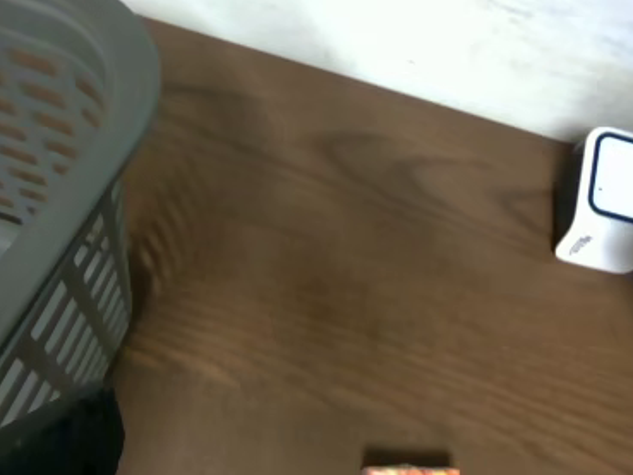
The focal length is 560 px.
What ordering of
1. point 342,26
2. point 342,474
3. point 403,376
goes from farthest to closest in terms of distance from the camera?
point 342,26 → point 403,376 → point 342,474

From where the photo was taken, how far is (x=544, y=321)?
1.677ft

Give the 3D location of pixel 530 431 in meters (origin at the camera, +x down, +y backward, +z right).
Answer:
(0.166, -0.464, 0.184)

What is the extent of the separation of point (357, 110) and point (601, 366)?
355 millimetres

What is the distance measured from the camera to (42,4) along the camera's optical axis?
0.855 feet

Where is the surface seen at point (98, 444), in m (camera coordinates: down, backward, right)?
(0.034, -0.098, -0.036)

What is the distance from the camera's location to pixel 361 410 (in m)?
0.459

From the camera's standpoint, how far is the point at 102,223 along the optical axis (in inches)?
11.64

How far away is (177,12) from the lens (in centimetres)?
61.5

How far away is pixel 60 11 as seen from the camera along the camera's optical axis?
26.0 centimetres

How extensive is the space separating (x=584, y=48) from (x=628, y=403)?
338 mm

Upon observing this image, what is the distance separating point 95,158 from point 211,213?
0.299 meters

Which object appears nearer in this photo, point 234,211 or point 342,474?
point 342,474

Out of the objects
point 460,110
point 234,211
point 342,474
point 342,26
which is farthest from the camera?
point 460,110

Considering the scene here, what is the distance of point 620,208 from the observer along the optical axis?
498mm

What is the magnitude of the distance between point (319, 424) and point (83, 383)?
176 millimetres

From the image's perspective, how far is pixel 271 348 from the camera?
47.5 centimetres

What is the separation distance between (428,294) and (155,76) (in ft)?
1.115

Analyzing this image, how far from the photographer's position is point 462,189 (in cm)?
56.9

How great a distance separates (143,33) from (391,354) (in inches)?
13.04

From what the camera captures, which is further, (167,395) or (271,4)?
(271,4)

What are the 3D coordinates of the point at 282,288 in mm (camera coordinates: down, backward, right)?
(45, -500, -28)

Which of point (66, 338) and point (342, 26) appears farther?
point (342, 26)
